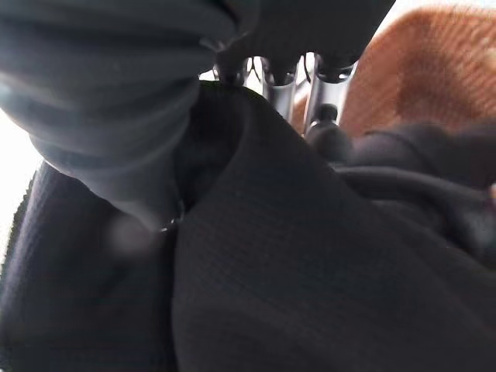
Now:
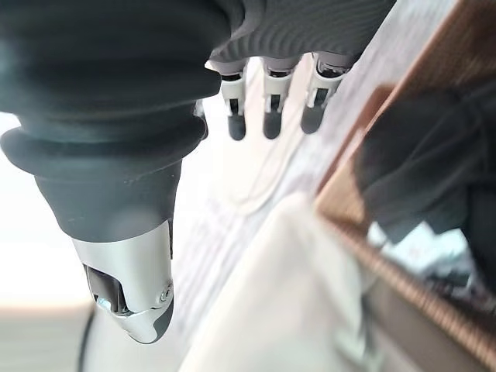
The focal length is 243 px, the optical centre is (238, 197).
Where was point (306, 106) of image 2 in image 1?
moved
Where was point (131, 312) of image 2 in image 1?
moved
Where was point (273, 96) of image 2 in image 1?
moved
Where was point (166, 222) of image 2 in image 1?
on the gripper
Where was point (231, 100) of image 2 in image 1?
moved
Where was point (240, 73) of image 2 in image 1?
on the gripper
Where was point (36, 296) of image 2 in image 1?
out of view
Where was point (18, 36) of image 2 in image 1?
moved
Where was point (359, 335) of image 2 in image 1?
out of view
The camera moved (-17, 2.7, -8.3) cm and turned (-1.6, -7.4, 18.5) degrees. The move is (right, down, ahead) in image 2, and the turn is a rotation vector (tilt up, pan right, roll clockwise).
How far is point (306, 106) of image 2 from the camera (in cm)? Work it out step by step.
Match in image 1: it moved, so can't triangulate
Depth by eye ≈ 15.3 cm
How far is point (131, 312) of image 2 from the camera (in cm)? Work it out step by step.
Match in image 1: it moved, so can't triangulate
Depth by eye ≈ 7.3 cm
